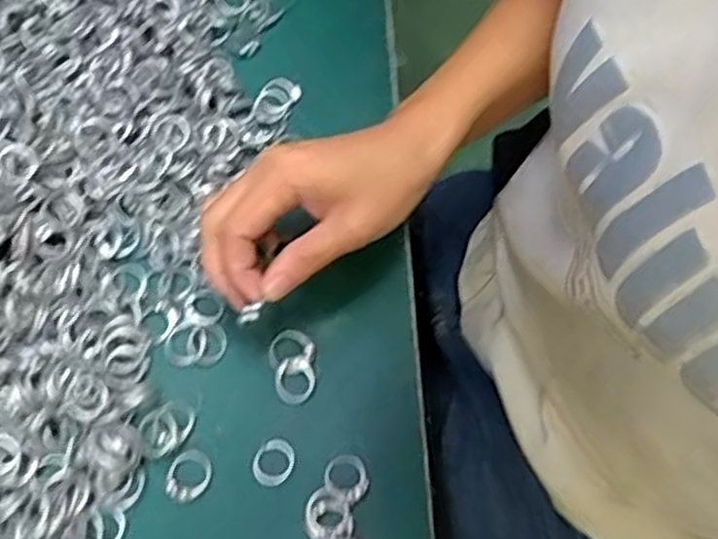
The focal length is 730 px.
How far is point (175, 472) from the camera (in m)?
0.358
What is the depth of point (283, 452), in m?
0.361
